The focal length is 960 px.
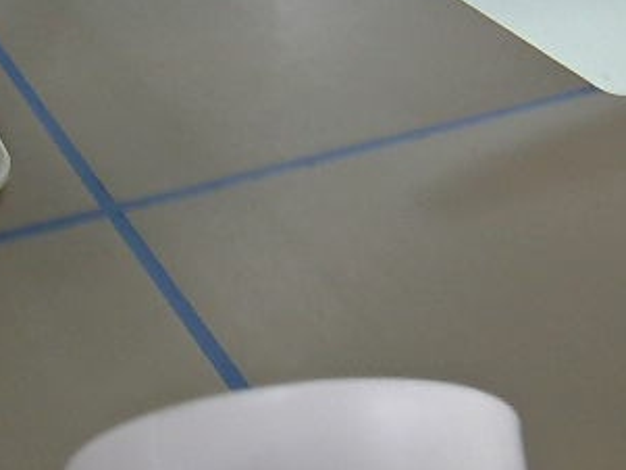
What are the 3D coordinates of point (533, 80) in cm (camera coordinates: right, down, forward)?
(16.8, -11.8, 76.3)

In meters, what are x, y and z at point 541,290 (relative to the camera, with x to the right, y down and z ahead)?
(0.130, 0.032, 0.556)

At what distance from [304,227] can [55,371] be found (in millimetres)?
184

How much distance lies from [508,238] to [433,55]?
0.24 metres

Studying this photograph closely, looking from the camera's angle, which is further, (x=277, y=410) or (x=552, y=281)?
(x=552, y=281)

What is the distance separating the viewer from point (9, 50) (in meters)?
0.72

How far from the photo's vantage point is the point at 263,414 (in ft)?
0.41

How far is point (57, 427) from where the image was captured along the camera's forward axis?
0.44 metres

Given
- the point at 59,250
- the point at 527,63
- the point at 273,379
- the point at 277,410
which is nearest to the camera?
the point at 277,410

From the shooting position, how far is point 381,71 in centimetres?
75.3

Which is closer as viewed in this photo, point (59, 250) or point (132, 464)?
point (132, 464)

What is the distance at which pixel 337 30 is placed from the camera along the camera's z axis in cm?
80.3

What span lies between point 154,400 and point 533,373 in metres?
0.20

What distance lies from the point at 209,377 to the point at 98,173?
0.626ft

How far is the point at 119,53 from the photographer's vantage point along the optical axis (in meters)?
0.74

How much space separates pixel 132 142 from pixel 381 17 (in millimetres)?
288

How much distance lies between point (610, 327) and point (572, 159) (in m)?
0.17

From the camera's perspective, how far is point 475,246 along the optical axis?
0.58 metres

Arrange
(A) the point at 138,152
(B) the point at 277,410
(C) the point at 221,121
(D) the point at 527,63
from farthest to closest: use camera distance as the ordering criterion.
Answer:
1. (D) the point at 527,63
2. (C) the point at 221,121
3. (A) the point at 138,152
4. (B) the point at 277,410

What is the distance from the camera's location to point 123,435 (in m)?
0.13

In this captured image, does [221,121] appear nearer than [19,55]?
Yes

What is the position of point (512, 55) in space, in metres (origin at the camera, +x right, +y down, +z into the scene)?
(0.159, -0.143, 0.796)

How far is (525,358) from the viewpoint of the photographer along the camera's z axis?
509mm
